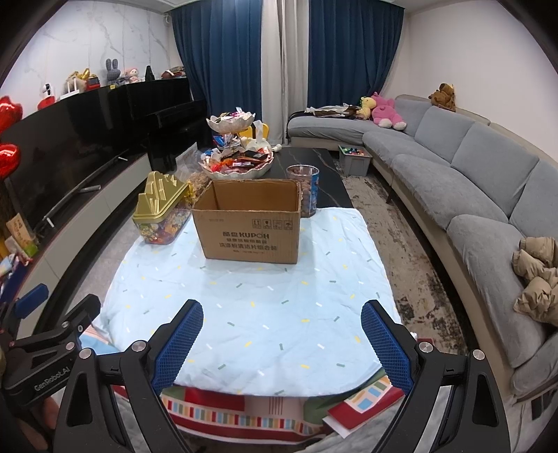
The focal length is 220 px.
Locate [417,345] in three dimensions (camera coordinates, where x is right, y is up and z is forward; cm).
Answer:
(5.7, -4.5, 7.0)

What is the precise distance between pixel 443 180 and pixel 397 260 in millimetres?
524

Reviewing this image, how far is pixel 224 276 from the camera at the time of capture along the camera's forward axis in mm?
488

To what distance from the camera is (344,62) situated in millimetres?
1957

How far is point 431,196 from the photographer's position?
2.789 ft

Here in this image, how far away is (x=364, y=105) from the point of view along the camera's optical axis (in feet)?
7.045

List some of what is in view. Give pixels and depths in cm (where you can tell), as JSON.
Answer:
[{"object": "grey toy bin", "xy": [355, 159], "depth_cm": 174.1}, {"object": "grey sofa", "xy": [470, 181]}, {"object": "dark coffee table", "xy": [324, 174]}, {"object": "tiered white bowl stand", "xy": [237, 160], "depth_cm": 72.2}, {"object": "light blue cloth", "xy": [251, 307], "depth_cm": 42.6}, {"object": "gold lid", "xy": [161, 212], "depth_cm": 52.3}]

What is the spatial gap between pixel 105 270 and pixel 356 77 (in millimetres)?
3282

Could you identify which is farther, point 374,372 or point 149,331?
point 149,331

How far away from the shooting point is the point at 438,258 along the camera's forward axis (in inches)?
40.51

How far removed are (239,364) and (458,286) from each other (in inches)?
36.57

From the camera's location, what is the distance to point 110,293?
426 millimetres

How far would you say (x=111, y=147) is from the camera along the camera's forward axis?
1.319 metres

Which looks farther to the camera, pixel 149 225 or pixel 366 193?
pixel 366 193

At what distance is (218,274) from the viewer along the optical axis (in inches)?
19.37

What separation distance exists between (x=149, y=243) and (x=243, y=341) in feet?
1.430

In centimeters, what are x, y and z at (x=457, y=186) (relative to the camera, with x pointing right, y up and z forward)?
(96.0, 28.9, 85.8)

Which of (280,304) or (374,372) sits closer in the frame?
(374,372)
